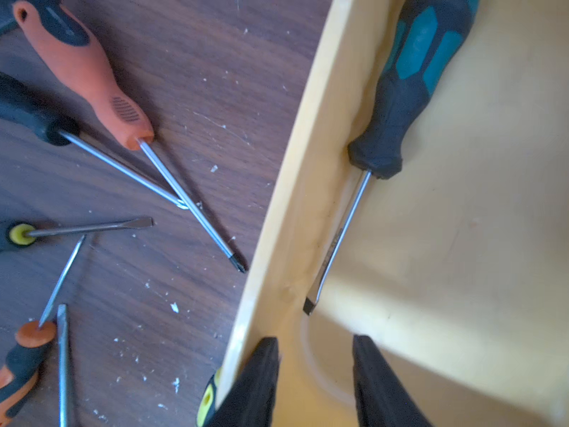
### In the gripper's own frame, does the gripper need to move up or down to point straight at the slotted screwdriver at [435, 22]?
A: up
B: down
A

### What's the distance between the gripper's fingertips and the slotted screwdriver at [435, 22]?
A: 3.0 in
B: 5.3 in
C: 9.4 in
B

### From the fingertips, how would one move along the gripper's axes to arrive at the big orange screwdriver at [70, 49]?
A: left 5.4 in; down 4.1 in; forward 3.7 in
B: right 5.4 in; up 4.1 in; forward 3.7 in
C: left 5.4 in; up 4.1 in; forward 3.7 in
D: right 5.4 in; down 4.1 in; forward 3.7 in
C

